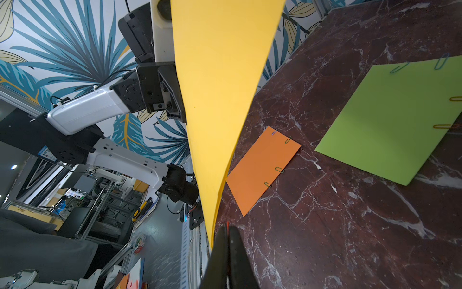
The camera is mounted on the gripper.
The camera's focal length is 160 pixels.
Query: Estimate depth: the orange document seen at (273, 149).
Result: 43.5 cm
Query: The orange document seen at (273, 149) — how long is it?
Result: 20.9 cm
Query: How much distance separates the camera from the lime green document seen at (382, 136)?
Result: 26.9 cm
